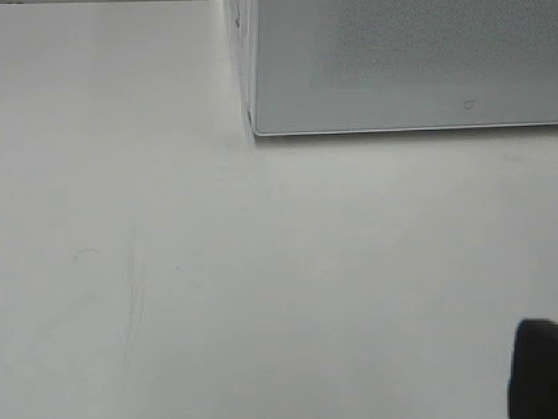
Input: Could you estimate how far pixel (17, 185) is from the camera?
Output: 0.511 m
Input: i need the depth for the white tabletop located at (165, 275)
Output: 0.458 m
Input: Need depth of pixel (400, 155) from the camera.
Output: 0.557 m
